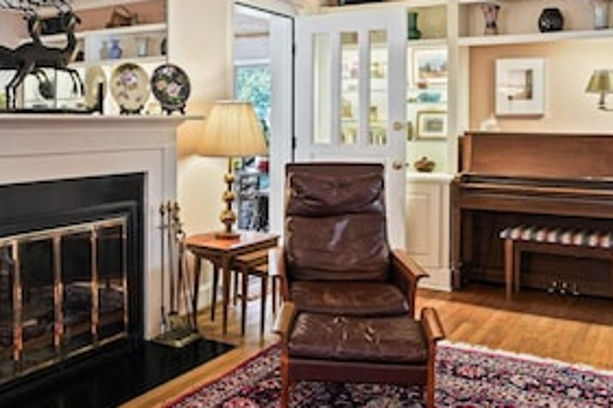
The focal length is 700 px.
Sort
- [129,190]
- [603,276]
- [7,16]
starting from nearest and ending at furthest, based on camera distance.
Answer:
[7,16], [129,190], [603,276]

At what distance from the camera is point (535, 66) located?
5.38 m

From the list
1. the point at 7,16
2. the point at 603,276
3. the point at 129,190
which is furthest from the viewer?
the point at 603,276

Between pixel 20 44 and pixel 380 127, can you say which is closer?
pixel 20 44

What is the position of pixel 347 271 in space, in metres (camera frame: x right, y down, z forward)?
(0.21, 0.34, 3.73)

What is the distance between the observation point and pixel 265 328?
428 cm

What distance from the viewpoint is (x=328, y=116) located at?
5.44 meters

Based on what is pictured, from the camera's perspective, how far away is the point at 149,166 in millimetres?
3877

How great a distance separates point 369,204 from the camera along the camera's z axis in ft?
12.9

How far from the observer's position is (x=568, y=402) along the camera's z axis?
3296mm

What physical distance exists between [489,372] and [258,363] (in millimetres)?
1157

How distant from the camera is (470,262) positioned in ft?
18.3

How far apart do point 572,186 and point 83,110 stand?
3294 mm

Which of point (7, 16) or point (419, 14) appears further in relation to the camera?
point (419, 14)

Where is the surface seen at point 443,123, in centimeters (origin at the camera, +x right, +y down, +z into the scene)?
(107, -65, 551)

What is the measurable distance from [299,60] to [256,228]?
220cm

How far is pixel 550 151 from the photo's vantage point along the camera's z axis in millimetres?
5193

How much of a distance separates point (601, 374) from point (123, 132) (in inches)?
107

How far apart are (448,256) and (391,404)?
2.29 meters

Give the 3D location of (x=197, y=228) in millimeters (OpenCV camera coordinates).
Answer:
(-716, 144, 4590)

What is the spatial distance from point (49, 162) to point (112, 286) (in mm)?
834

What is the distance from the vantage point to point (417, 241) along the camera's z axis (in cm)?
543

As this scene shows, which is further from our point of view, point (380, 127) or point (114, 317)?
point (380, 127)
